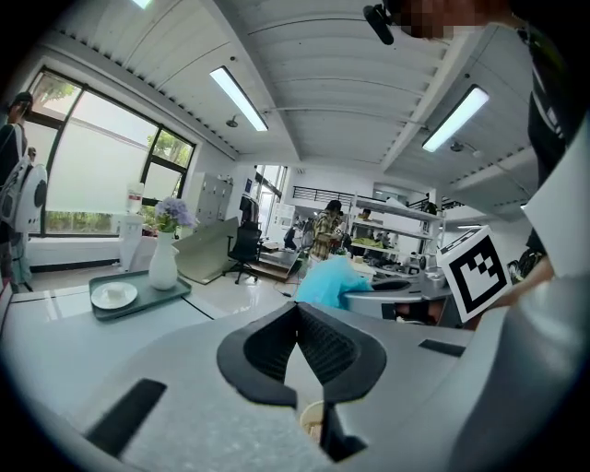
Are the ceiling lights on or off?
They're on.

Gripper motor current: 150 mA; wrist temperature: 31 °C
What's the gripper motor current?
150 mA

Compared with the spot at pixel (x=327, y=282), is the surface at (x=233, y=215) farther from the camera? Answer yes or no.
yes

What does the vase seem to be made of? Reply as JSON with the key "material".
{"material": "ceramic"}

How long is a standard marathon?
About 42.2 km

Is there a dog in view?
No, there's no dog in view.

